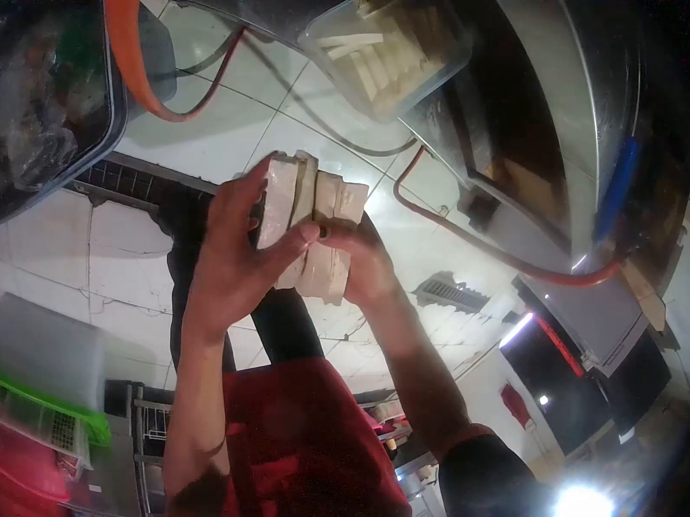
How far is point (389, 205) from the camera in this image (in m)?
0.918

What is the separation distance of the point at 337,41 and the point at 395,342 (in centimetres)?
44.0

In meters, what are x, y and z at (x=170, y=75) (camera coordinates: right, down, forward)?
(-0.393, -0.440, 0.411)

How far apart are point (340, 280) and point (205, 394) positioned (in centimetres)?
17.2

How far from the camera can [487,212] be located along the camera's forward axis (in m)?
1.032

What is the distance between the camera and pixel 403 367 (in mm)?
302

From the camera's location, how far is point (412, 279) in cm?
129.5

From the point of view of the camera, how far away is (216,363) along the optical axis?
0.676ft

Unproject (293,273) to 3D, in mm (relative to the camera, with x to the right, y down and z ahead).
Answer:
(-44, 13, 225)

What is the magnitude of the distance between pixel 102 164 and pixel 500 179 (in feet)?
3.904

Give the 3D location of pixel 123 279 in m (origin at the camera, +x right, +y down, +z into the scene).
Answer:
(-0.736, 0.071, 0.662)

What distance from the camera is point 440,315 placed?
1.666 meters

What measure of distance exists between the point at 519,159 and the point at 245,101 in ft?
2.713

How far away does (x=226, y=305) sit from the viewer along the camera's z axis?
18.8cm

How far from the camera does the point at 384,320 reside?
29.0 cm

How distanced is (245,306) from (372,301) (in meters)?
0.139

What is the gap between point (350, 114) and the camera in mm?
652
